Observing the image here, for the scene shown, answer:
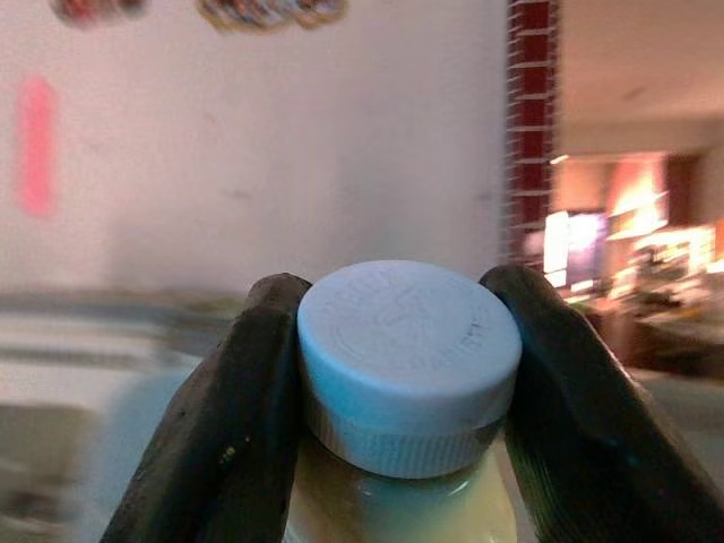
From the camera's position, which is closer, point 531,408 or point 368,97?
point 531,408

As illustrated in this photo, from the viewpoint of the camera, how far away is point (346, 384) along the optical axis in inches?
2.52

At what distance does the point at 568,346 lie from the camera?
0.210 ft

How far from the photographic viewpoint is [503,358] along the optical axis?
67 millimetres

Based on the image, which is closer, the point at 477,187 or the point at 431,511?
the point at 431,511

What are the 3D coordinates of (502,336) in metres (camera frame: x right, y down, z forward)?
(0.022, 0.011, 0.070)

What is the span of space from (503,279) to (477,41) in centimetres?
88.9

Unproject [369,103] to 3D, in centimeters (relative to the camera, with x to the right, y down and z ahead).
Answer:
(1.4, -32.1, 89.2)

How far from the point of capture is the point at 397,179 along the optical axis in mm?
924

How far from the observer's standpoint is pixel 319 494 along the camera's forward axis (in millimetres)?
74

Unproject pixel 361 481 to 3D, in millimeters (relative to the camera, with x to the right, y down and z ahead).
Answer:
(0, 33, 71)

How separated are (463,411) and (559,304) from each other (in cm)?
2.5

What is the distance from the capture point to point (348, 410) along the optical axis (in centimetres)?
6.5

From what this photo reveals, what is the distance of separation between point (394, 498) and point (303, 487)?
1.5 centimetres

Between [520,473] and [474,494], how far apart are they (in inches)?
0.40

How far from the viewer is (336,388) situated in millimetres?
65

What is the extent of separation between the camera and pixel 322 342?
0.224ft

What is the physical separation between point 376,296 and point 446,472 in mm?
30

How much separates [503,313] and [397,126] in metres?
0.870

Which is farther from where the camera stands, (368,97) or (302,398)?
(368,97)

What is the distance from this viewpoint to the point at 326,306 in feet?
0.252
